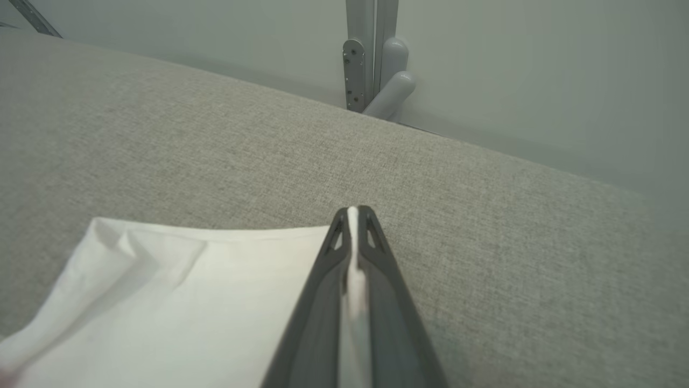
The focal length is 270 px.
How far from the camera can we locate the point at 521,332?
0.106m

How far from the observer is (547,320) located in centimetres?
10.9

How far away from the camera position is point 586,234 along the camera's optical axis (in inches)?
5.17

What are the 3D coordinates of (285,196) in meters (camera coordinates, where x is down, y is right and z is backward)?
(0.002, -0.032, -0.141)

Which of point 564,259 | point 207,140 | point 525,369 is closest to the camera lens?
point 525,369

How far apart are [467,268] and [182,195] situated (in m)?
0.147

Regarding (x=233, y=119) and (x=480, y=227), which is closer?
(x=480, y=227)

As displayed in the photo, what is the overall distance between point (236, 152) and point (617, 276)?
0.677ft

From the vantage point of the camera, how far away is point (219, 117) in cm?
17.4

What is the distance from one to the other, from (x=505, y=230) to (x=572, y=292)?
1.46 inches

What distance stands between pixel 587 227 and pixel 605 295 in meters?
0.034

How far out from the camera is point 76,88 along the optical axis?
0.194m

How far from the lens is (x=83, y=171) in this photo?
0.484 ft

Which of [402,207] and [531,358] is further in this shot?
[402,207]

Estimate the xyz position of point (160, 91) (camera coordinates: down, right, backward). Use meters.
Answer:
(-0.073, -0.134, -0.188)

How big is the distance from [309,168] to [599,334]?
0.504 ft

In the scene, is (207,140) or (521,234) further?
(207,140)

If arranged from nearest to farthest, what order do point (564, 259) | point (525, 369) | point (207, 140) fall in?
point (525, 369) < point (564, 259) < point (207, 140)

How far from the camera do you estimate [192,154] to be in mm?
155

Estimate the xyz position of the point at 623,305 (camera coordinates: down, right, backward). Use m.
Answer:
(0.050, 0.124, -0.113)

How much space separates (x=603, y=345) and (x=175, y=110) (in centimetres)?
26.2

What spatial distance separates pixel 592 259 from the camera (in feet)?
0.408

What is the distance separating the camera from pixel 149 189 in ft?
0.463
